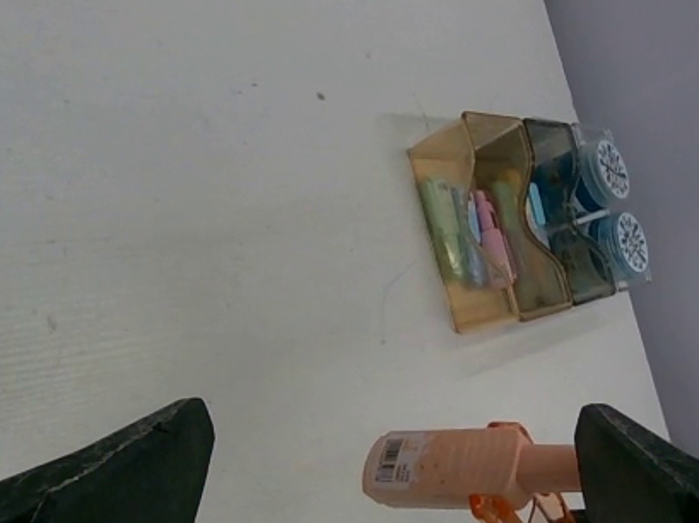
How far apart are the jaw tips and the pink marker at pixel x=493, y=241?
A: 74.5 centimeters B: 129.6 centimeters C: 42.9 centimeters D: 24.7 centimeters
C
